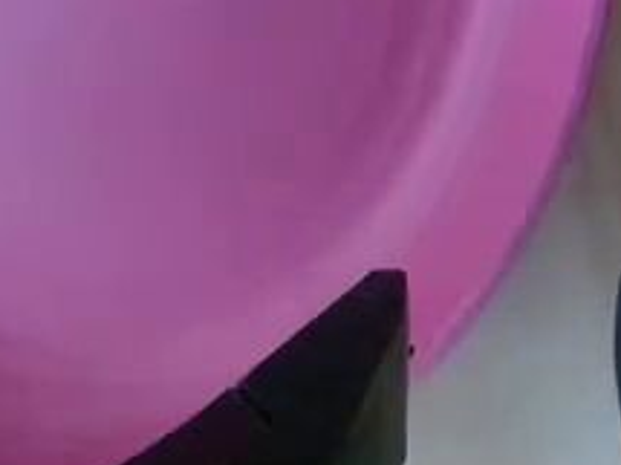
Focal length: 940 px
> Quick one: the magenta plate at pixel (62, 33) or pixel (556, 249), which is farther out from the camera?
magenta plate at pixel (62, 33)
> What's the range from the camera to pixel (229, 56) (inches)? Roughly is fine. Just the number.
6
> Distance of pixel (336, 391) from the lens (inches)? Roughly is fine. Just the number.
3
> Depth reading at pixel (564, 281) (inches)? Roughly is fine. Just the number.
6
